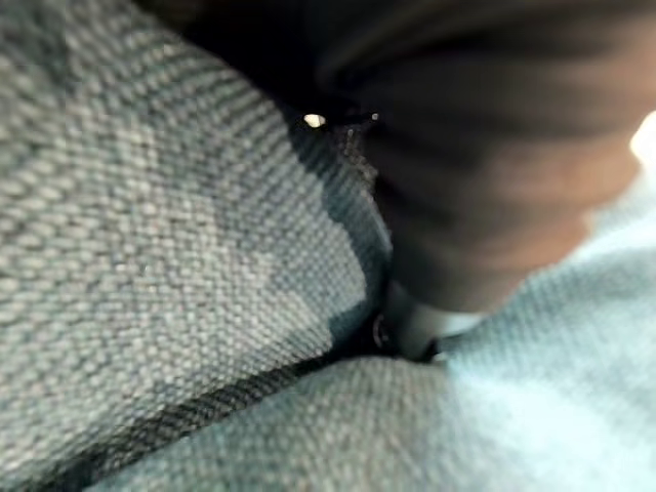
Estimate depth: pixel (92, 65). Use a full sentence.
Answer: Pixel (92, 65) lies at roughly 4.9 centimetres from the camera.
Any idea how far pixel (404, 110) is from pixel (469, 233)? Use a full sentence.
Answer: Pixel (469, 233) lies at a distance from pixel (404, 110) of about 2.5 centimetres.
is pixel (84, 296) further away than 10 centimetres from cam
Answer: no
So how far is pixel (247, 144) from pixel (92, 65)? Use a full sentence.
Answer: Pixel (92, 65) lies at a distance from pixel (247, 144) of about 2.6 centimetres.
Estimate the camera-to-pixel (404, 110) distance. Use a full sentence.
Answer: The range from the camera to pixel (404, 110) is 5.5 centimetres.
